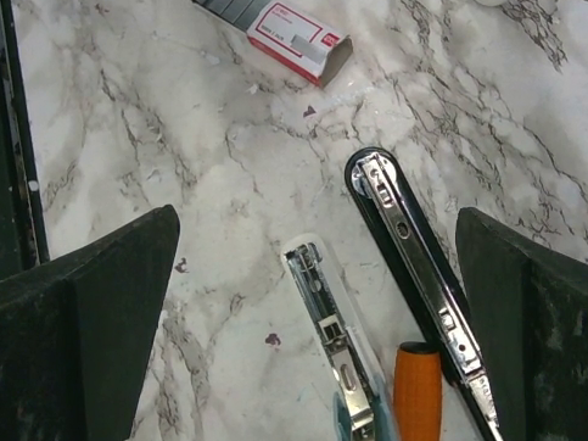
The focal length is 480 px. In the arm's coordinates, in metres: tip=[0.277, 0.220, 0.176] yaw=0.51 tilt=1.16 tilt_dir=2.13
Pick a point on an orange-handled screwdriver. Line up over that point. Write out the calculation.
Orange-handled screwdriver: at (416, 377)
Spot straight below the gripper: (356, 262)
Gap right in the picture: about 0.033 m
Gap up in the picture: about -0.064 m
Picture right, in the arm's axes = (cos(yaw), sin(yaw)) = (cos(0.51), sin(0.51)) = (0.873, 0.488)
Picture up, in the arm's axes = (-sin(yaw), cos(yaw)) = (-0.488, 0.873)
Move = gap right * picture right + gap up * picture up = 0.033 * (0.873, 0.488) + (-0.064) * (-0.488, 0.873) = (0.060, -0.040) m
Goal = tip + move = (0.277, 0.220) + (0.060, -0.040) = (0.337, 0.180) m
Length of the move = sqrt(0.060^2 + (-0.040)^2) = 0.072 m
Lined up before moving (within 0.02 m)? 0.072 >= 0.02, so no
